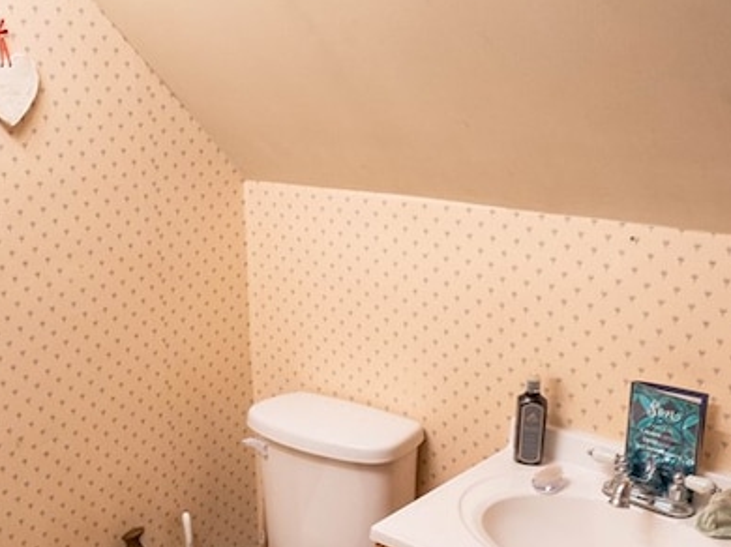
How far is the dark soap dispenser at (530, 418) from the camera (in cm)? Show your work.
Edges: (534, 379), (527, 467)
Physical size ≈ 18.0 cm
Size in pixels = √((534 − 527)² + (467 − 379)²) = 88 px
Focal length ≈ 870 px
Distance from the camera = focal length × physical size / size in pixels = 870 × 18.0 / 88 = 178.0 cm
